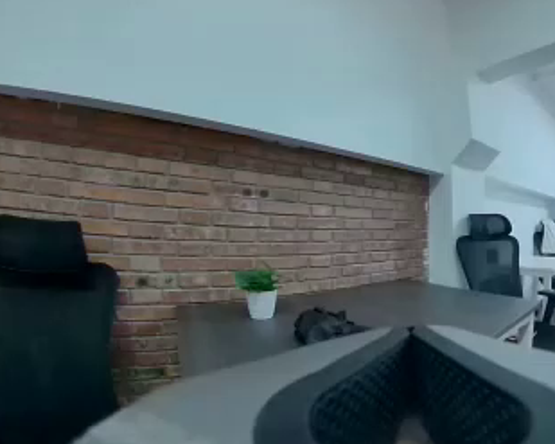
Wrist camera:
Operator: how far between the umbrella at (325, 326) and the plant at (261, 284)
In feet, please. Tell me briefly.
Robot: About 1.0 feet.
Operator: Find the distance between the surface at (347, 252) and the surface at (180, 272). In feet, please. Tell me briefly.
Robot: About 2.4 feet apart.
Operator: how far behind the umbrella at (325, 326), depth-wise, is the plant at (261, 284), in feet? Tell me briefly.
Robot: Around 0.8 feet, I think.
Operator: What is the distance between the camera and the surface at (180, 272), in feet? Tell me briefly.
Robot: 3.6 feet.
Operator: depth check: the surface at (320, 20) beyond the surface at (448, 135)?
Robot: No
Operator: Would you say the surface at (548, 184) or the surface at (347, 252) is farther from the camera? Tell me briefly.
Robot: It would be the surface at (548, 184).
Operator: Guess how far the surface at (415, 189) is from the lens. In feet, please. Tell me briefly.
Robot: 4.8 feet, roughly.
